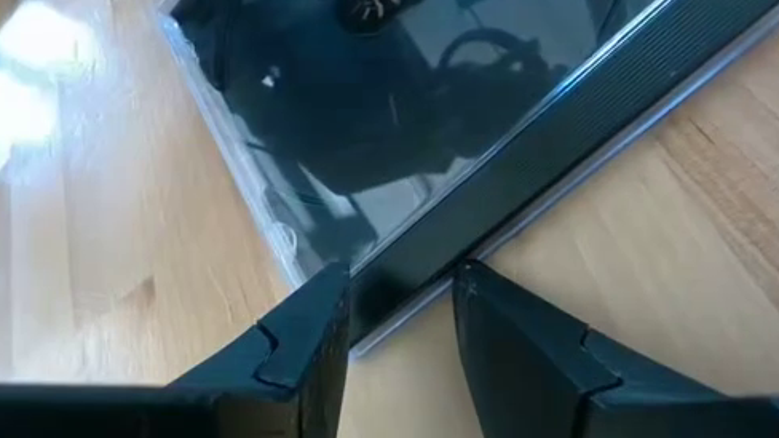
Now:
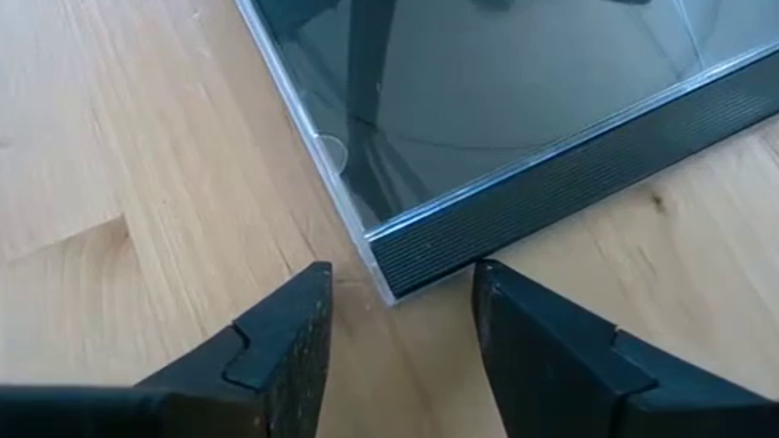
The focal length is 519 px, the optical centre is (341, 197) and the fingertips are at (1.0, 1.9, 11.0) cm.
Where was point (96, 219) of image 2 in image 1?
[139, 278]
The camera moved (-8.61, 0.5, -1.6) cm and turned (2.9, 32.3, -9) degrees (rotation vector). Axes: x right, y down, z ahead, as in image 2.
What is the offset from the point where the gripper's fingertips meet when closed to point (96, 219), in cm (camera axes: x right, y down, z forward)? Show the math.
In image 1: (139, 278)
Lens distortion: small
Without the rotation = (139, 278) rotated by (-2.9, -32.3, 9) degrees = (-391, 276)
Disparity in x = -391 - 96 = -487 px
Pixels from centre = -391 - 341 = -732 px
Depth = (focal length * move right - pixels from centre * move ahead) / disparity = (519 * (-8.61) - (-732) * (-1.6)) / (-487) = (-4468.59 - 1171.2) / (-487) = -5639.79 / (-487) = 11.6 cm
Right of the camera = (x - centre x) * depth / focal length = (96 - 341) * 11.6 / 519 = -5.5 cm
Down from the camera = (y - centre y) * depth / focal length = (219 - 197) * 11.6 / 519 = 0.5 cm
From the fingertips = (right, down, depth) - fingertips = (-5.5, 0.5, 11.6) - (1.0, 1.9, 11.0) = (-6.5, -1.4, 0.6) cm
Between the fingers? no
